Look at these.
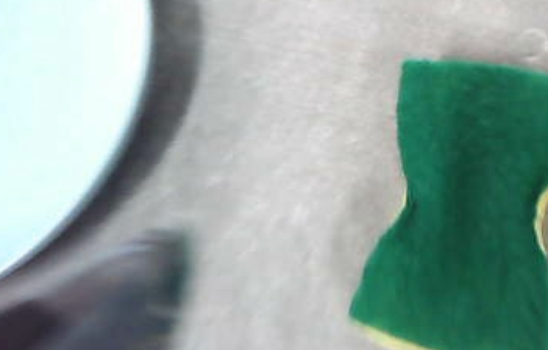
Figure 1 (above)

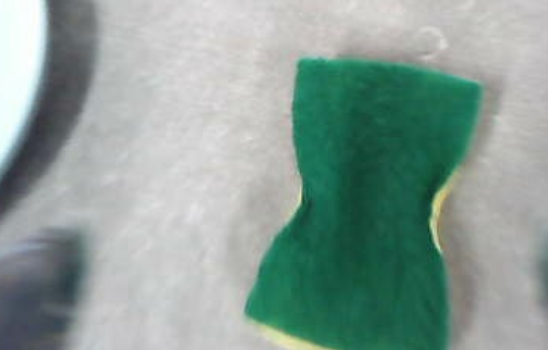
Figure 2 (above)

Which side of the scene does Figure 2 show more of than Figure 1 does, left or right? right
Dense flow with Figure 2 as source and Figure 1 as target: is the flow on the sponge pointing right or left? right
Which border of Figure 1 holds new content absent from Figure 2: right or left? left
